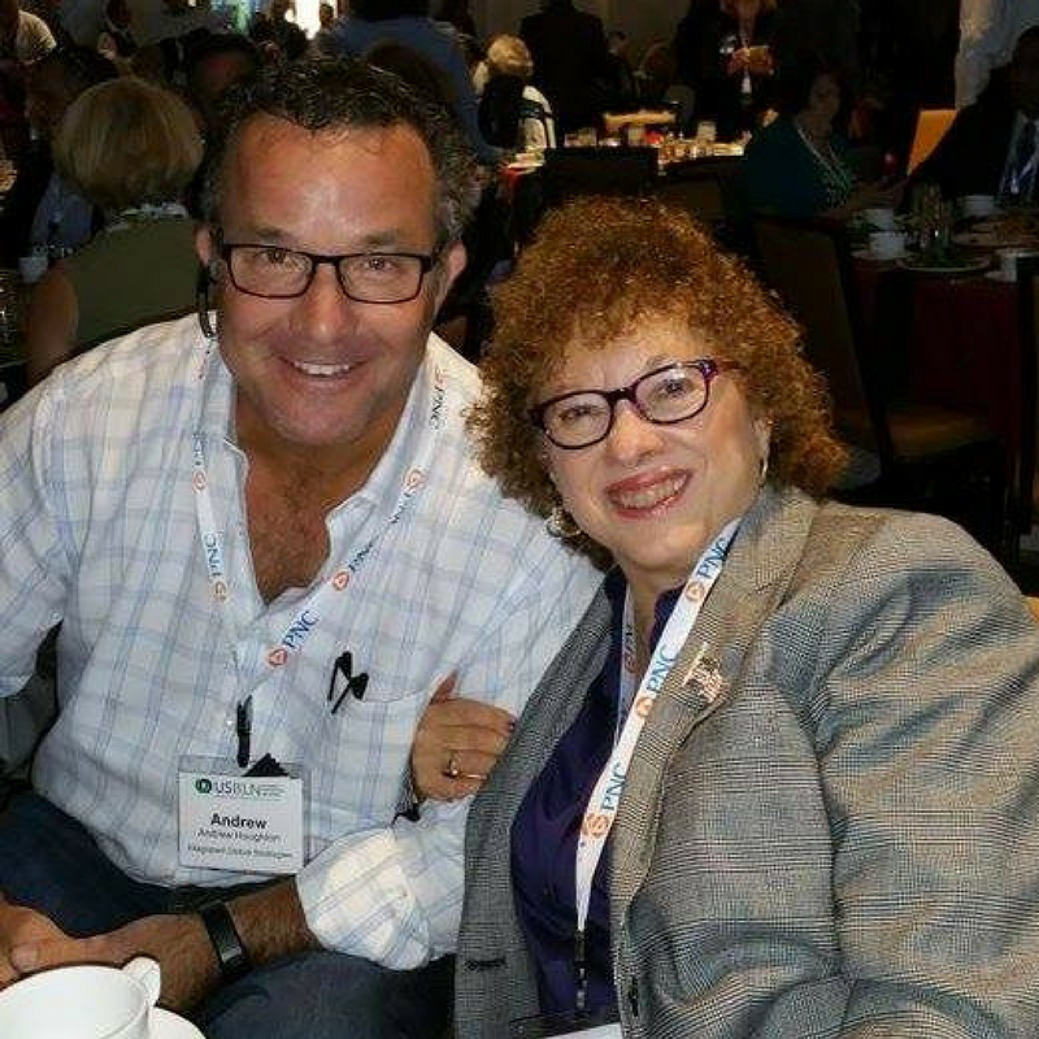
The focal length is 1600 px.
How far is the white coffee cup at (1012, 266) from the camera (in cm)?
459.4
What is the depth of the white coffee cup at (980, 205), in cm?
605.9
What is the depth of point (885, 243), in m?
5.01
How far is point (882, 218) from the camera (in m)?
5.51
